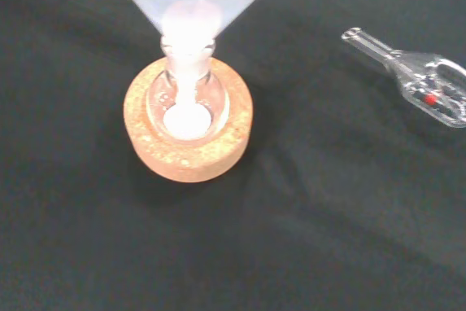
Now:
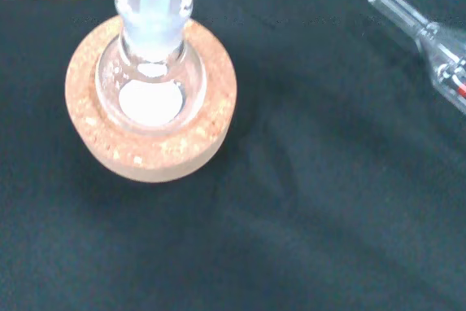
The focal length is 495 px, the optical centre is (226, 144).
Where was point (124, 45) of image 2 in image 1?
[168, 76]
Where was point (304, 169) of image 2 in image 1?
[310, 171]
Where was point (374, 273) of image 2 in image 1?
[376, 248]
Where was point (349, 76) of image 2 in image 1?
[337, 97]
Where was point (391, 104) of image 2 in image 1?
[373, 116]
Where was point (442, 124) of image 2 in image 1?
[416, 129]
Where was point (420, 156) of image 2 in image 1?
[401, 155]
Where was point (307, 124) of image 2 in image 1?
[308, 136]
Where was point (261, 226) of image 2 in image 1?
[281, 217]
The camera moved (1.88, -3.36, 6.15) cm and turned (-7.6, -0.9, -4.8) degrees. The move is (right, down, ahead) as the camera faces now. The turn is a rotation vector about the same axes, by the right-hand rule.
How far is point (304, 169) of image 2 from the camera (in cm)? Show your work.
Match in image 1: (310, 171)
Lens distortion: small
Corrected for the turn = (310, 171) rotated by (7.6, 0.9, 4.8) degrees = (318, 113)
Disparity in y = 113 - 169 = -56 px
Pixels from centre = 113 - 144 = -31 px
Depth = (focal length × move down - pixels from centre × move ahead) / disparity = (495 × (-3.36) - (-31) × 6.15) / (-56) = (-1663.2 - (-190.65)) / (-56) = -1472.55 / (-56) = 26.3 cm
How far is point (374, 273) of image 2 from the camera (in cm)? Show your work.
Match in image 1: (376, 248)
Lens distortion: small
Corrected for the turn = (376, 248) rotated by (7.6, 0.9, 4.8) degrees = (375, 194)
Disparity in y = 194 - 273 = -79 px
Pixels from centre = 194 - 144 = 50 px
Depth = (focal length × move down - pixels from centre × move ahead) / disparity = (495 × (-3.36) - 50 × 6.15) / (-79) = (-1663.2 - 307.5) / (-79) = -1970.7 / (-79) = 24.9 cm
